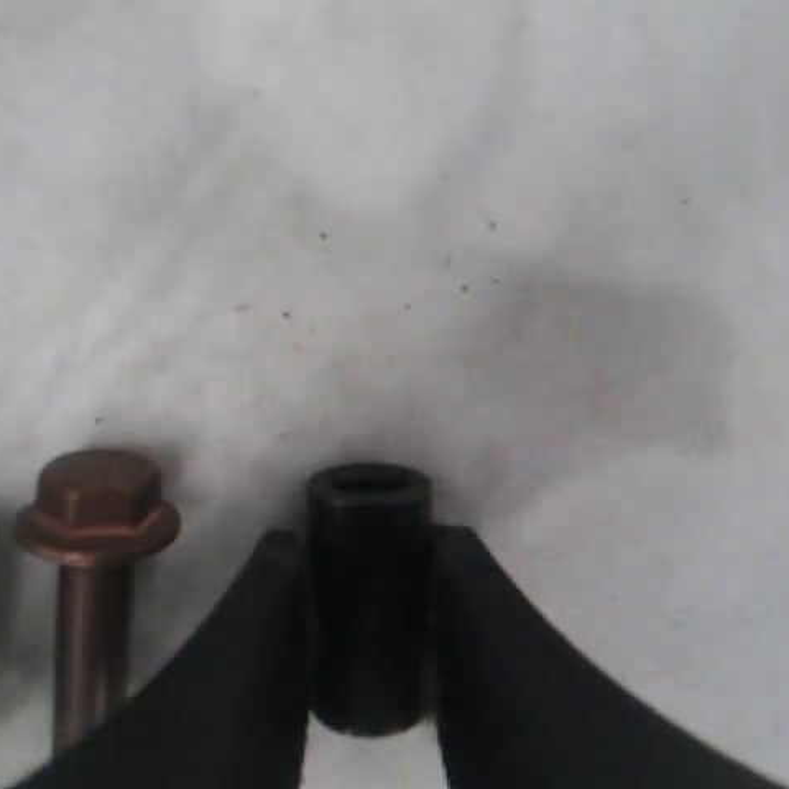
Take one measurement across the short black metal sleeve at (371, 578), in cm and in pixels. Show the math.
True span ≈ 3.8 cm
Edge pixels: (371, 462), (371, 735)
Span in the image = 735 - 462 = 273 px
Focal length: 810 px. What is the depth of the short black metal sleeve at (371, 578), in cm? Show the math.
Depth = focal length · true span / span in the image = 810 · 3.8 / 273 = 11.3 cm
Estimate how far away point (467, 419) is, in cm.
14.0
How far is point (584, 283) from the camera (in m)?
0.14
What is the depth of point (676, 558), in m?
0.15
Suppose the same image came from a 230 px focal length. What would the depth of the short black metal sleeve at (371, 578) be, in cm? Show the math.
Depth = focal length · true span / span in the image = 230 · 3.8 / 273 = 3.2 cm
